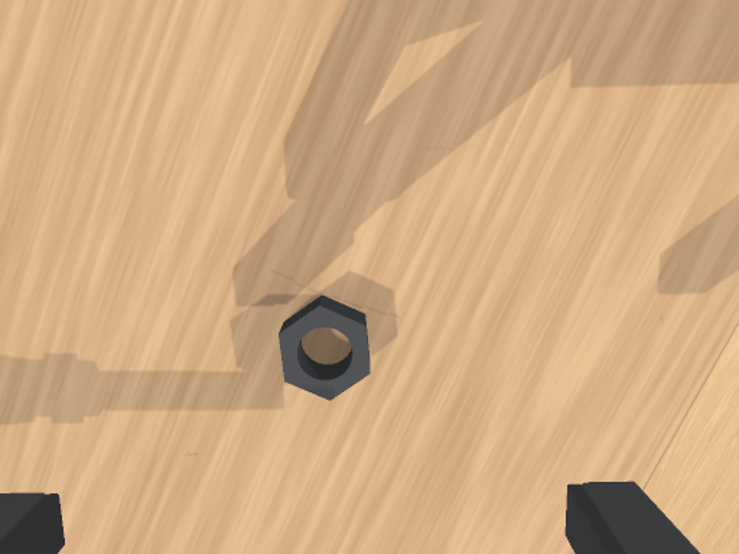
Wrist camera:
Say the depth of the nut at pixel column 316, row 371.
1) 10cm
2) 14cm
2
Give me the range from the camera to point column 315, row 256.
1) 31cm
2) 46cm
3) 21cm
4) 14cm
4
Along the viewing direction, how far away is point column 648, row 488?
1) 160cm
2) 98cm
2
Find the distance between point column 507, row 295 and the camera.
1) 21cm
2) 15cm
2
